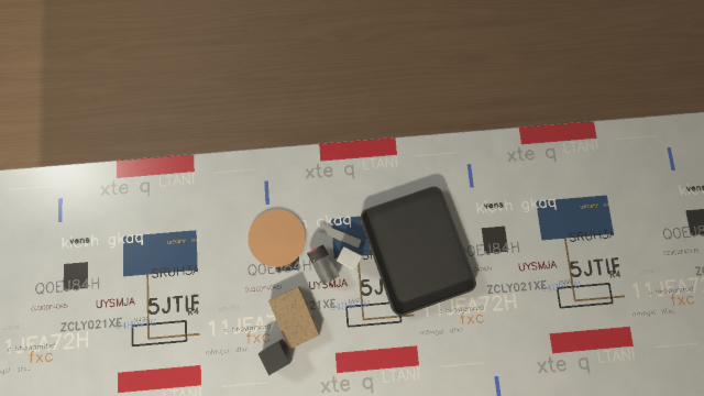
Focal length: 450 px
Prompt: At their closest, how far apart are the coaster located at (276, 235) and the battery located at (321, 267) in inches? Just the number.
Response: 0.5

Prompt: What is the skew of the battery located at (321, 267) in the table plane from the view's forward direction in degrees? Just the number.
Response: 29

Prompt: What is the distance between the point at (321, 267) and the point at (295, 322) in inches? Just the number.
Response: 4.0

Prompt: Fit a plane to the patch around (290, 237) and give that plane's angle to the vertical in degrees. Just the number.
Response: 90

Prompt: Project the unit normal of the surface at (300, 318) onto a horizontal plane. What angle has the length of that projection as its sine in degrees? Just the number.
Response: 0

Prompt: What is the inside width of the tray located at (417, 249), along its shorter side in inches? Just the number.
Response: 5.7

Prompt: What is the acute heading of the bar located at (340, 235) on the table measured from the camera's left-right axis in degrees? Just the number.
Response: 22

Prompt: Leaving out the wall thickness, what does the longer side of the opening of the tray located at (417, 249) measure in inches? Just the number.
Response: 7.3

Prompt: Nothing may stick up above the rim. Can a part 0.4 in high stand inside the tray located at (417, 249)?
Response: yep

